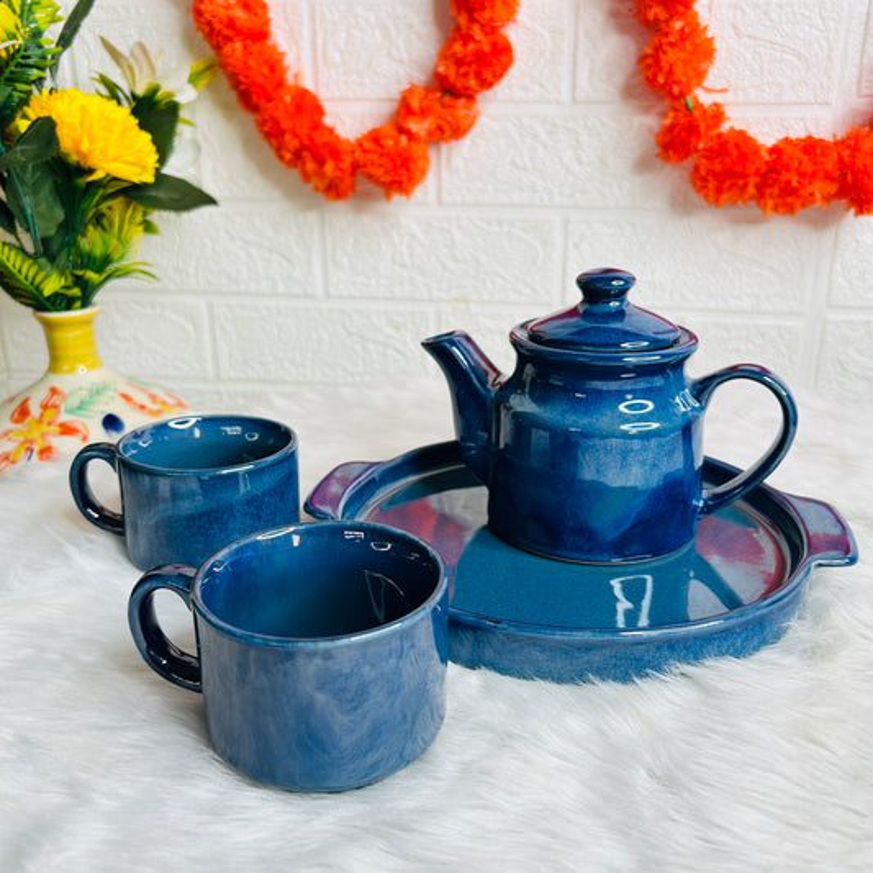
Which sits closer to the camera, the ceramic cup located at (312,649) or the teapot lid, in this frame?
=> ceramic cup
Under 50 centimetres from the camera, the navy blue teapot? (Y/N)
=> N
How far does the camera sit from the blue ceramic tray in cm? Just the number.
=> 61.4
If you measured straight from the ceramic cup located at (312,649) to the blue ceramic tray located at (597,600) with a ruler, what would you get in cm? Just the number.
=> 16.1
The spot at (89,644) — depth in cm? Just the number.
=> 62.8
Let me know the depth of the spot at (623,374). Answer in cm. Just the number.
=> 62.5
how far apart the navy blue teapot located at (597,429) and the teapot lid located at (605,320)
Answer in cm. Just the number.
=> 5.0
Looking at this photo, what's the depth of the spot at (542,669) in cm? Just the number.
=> 58.2
